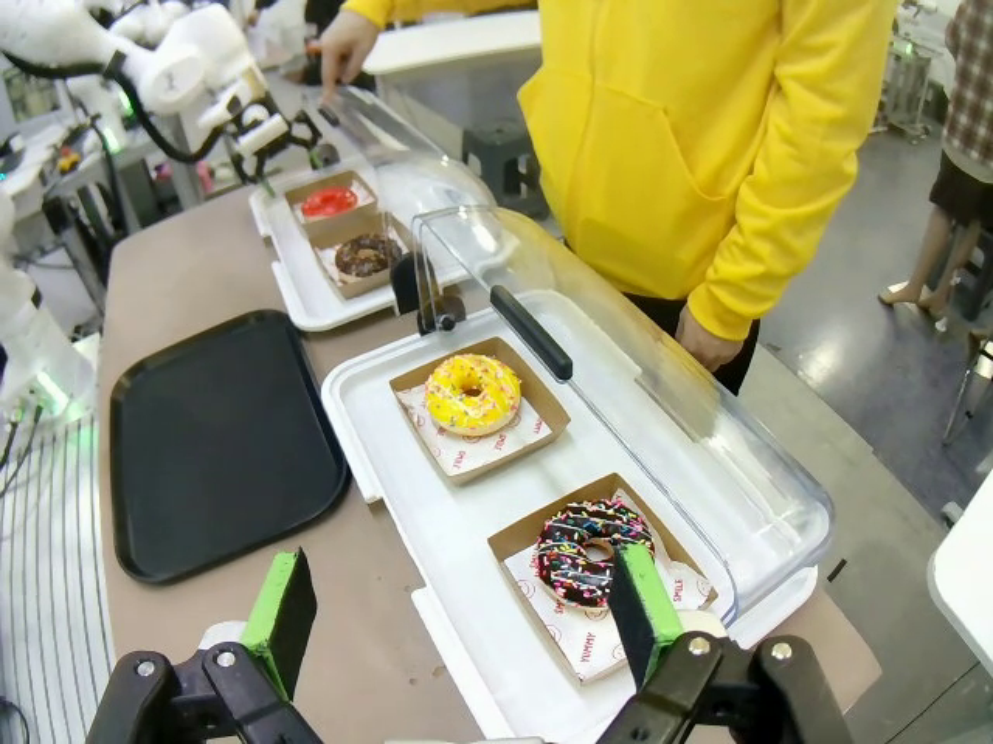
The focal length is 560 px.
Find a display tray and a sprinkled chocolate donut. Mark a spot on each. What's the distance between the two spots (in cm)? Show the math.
Display tray: pixel (446, 520), depth ≈ 48.5 cm
Sprinkled chocolate donut: pixel (370, 254), depth ≈ 73.9 cm
Gap in the image plane ≈ 32.1 cm
Depth gap = 73.9 − 48.5 = 25.4 cm
Total distance = √(gap in the image plane² + depth gap²) = √(32.1² + 25.4²) = 40.9 cm
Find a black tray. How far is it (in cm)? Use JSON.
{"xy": [225, 453], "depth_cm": 55.3}
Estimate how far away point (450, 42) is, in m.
1.70
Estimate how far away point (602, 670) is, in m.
0.37
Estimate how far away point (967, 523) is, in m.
0.42
